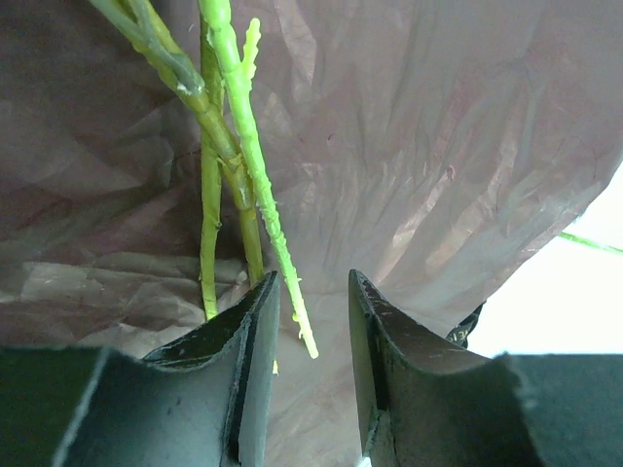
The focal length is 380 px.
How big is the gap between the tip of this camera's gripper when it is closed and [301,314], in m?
0.05

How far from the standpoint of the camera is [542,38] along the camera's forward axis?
0.738 ft

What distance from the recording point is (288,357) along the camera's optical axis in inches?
8.28

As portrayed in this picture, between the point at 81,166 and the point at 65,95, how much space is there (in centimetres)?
1.6

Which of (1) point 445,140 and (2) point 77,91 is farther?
(1) point 445,140

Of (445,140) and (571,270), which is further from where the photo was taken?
(571,270)

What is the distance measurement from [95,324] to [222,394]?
6.7 cm

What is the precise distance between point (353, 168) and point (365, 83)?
3.7 cm

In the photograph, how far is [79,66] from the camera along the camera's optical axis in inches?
3.11

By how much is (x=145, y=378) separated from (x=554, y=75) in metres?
0.29

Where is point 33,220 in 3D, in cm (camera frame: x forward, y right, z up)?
(8.6, -6.5, 0.3)

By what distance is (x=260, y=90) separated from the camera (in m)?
0.12

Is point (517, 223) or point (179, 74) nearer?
point (179, 74)

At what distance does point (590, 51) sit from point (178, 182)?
0.906 feet

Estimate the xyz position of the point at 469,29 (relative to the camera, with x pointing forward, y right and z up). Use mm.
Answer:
(191, 77, 104)

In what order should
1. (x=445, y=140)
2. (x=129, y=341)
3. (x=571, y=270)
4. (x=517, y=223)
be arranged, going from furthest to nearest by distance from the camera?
(x=571, y=270) > (x=517, y=223) > (x=445, y=140) > (x=129, y=341)

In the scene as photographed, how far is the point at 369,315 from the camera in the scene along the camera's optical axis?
0.333 feet

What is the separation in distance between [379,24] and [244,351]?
0.415 feet

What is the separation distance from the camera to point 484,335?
67.7cm

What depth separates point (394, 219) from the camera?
0.739 feet

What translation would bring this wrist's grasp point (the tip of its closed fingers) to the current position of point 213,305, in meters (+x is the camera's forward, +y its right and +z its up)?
(-0.011, -0.036, -0.007)

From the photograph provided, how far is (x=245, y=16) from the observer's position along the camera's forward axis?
0.10 metres

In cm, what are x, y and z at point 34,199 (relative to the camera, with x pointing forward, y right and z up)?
(8.4, -6.3, 0.8)

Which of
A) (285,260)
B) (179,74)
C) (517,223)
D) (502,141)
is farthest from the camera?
(517,223)

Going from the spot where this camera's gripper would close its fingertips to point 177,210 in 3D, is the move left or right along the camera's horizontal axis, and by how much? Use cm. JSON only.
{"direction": "left", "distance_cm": 4.0}

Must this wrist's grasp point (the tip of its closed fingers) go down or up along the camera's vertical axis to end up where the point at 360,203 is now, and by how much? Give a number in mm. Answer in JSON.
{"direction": "up", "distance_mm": 34}

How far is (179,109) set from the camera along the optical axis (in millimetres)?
100
